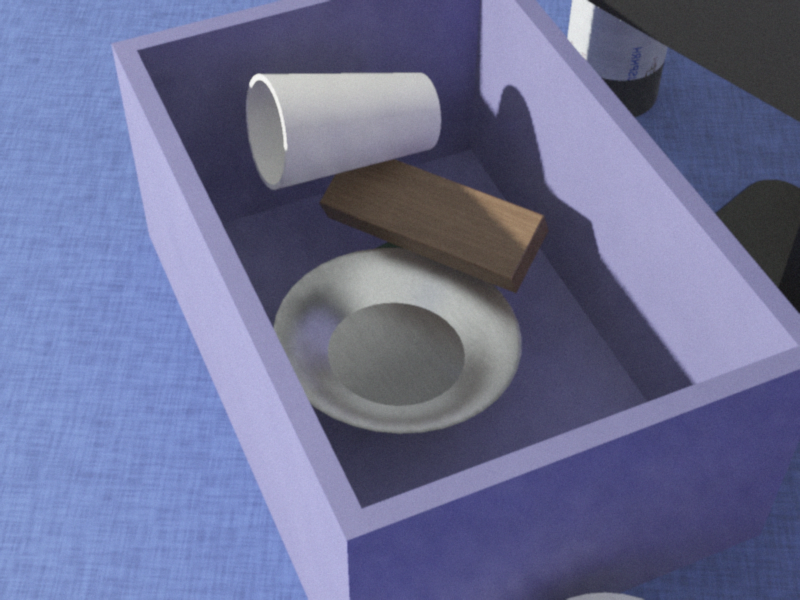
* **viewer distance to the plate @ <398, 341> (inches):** 32
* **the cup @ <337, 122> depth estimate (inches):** 31
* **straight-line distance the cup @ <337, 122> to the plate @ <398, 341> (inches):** 6
